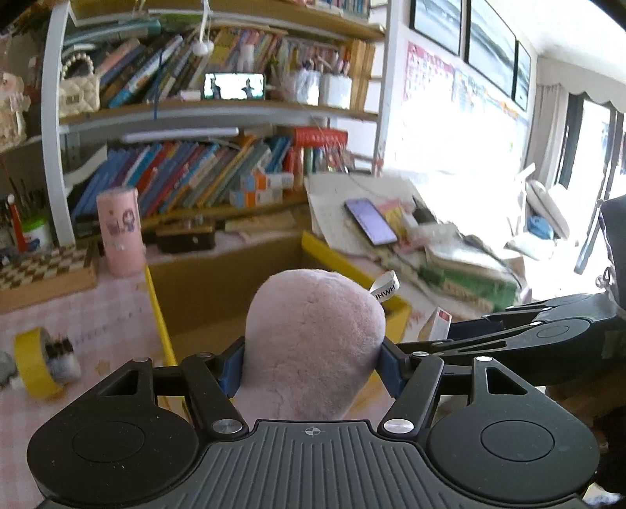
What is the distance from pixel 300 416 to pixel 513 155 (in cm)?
320.3

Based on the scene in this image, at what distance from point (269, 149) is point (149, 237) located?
42.4 centimetres

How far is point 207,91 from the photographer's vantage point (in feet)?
1.90

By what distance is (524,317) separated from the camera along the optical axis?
169mm

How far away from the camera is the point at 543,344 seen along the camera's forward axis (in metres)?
0.10

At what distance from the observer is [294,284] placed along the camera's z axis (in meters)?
0.13

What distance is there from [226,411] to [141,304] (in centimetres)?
45.4

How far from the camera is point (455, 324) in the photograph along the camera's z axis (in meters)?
0.21

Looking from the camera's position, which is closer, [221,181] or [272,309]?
[272,309]

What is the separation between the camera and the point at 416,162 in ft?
4.78

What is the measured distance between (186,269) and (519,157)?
3.39 m

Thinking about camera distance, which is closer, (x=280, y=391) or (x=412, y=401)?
(x=412, y=401)

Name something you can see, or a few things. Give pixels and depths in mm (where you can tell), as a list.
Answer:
- checkered board (43, 270)
- pink plush toy (313, 345): 116 mm
- open yellow cardboard box (393, 311)
- yellow tape roll (33, 362)
- pink cylinder (119, 231): 452 mm

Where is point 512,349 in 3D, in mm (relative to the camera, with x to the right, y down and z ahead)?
(88, 35, 105)

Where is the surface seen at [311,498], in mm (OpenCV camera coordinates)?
(-1, 40, 40)

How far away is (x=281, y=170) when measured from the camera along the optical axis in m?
0.85

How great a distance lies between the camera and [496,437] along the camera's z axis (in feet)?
0.16

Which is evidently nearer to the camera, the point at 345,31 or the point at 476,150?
the point at 345,31
